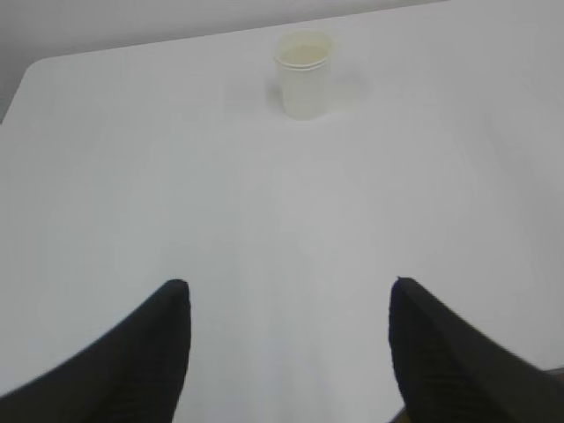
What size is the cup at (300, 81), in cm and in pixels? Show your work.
Physical size ≈ 10.4 cm
Edge pixels: (298, 119), (305, 29)
Size in pixels = √((305 - 298)² + (119 - 29)²) = 90 px
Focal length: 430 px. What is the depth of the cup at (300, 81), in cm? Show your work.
Distance from the camera = focal length · physical size / size in pixels = 430 · 10.4 / 90 = 49.7 cm
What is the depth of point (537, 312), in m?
0.351
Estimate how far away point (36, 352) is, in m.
0.366
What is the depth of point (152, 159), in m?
0.505
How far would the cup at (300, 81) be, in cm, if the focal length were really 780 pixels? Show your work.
Distance from the camera = focal length · physical size / size in pixels = 780 · 10.4 / 90 = 90.1 cm
